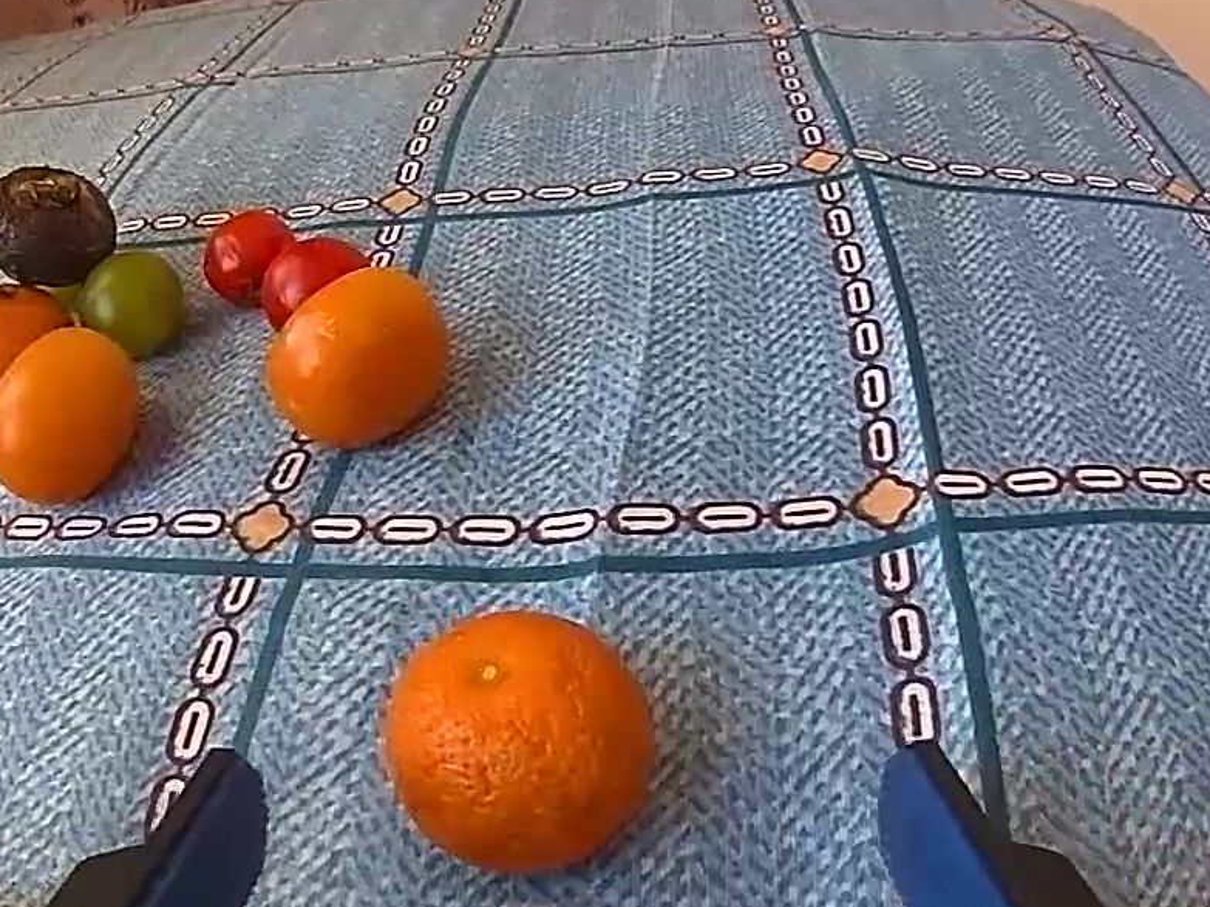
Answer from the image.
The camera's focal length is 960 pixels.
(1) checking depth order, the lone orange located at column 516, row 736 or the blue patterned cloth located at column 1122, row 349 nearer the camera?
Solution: The lone orange.
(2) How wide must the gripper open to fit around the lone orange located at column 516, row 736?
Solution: Approx. 39 millimetres.
